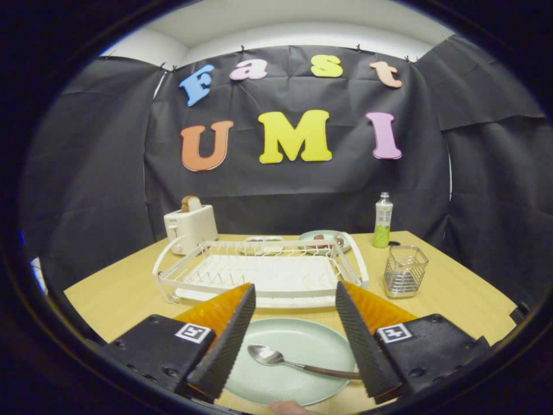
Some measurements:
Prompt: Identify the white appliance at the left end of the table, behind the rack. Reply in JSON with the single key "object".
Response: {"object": "toaster"}

Prompt: Estimate the true distance between the spot at (337, 131) and the pale green plate near (293, 346). Tell me briefly.
Response: Best guess: 37.1 inches.

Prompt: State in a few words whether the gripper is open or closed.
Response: open

Prompt: In this picture, how far from the camera is the spot at (337, 131)? Tell me briefly.
Response: Roughly 31.6 inches.

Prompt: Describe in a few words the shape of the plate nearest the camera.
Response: round and flat

Prompt: Find the depth of the pale green plate near (293, 346). Answer in a sentence.
Response: The camera is 8.0 inches from the pale green plate near (293, 346).

